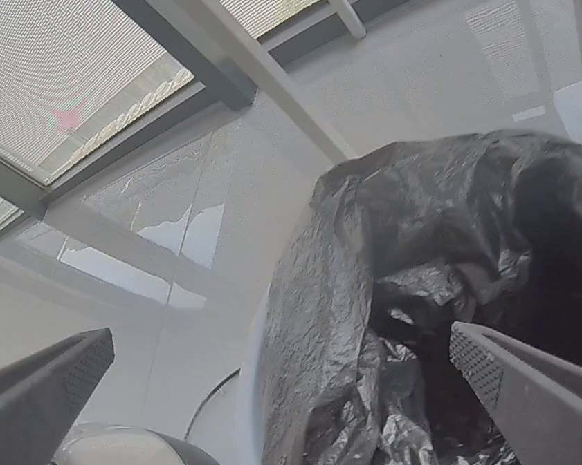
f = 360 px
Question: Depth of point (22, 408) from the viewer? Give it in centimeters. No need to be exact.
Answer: 6 centimeters

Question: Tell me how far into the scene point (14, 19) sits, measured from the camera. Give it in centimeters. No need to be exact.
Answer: 73 centimeters

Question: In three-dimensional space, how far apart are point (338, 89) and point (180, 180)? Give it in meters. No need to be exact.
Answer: 0.44 meters

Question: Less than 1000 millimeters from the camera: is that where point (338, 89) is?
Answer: Yep

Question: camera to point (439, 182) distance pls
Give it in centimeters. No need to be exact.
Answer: 16 centimeters

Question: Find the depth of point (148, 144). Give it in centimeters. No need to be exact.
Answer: 106 centimeters

